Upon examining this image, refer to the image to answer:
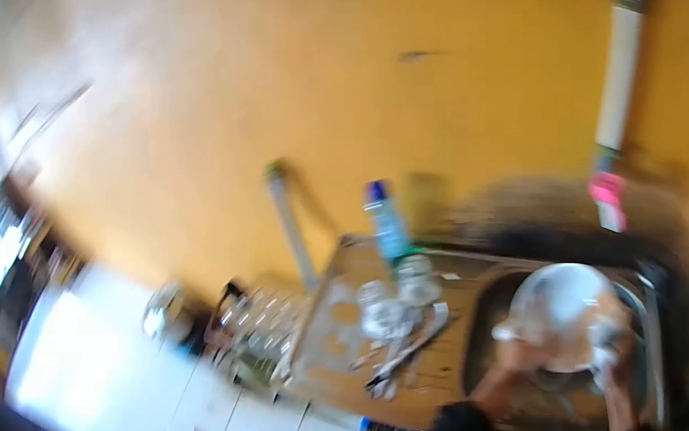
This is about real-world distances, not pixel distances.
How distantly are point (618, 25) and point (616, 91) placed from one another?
9.9 centimetres

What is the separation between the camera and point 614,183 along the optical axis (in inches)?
13.97

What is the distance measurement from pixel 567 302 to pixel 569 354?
7.8 centimetres

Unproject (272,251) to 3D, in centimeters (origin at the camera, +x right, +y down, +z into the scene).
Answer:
(-26.3, 12.3, 121.6)

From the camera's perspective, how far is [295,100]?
2.065 feet

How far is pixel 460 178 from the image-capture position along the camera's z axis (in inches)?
22.62

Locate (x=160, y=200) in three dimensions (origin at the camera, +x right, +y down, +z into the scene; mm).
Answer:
(-760, -73, 1252)

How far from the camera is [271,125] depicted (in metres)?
0.70

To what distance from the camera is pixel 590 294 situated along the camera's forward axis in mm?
374

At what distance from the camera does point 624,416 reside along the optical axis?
10.41 inches

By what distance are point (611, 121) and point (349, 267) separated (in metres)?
0.60

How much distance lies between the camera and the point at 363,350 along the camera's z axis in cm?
61.9

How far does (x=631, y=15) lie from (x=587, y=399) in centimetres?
66.7

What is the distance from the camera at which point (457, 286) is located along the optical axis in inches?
25.87

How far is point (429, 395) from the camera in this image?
1.623 ft

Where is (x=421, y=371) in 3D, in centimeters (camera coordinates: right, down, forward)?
(12.5, 27.0, 54.0)
